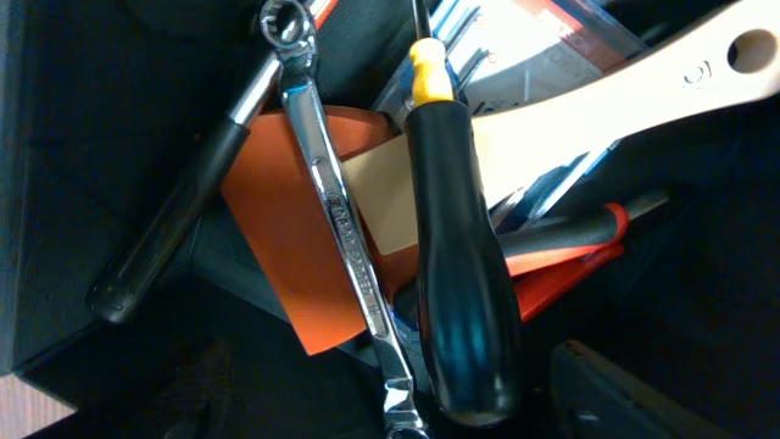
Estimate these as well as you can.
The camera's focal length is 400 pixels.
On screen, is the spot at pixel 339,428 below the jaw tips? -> yes
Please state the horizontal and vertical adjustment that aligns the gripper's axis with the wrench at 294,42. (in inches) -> left by 1.2in and up by 2.7in
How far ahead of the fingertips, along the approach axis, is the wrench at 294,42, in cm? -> 6.8cm
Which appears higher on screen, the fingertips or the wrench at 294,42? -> the wrench at 294,42
